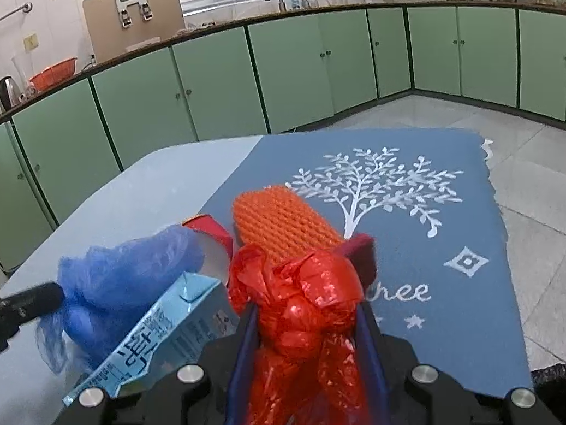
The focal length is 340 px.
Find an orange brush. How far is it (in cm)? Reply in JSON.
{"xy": [285, 217], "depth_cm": 28.3}
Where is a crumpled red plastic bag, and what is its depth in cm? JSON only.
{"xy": [307, 337], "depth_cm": 11.2}
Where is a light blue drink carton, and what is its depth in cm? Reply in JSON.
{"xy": [154, 342], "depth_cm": 16.1}
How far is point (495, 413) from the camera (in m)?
0.07
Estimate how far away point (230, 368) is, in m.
0.08
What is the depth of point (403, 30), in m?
2.18
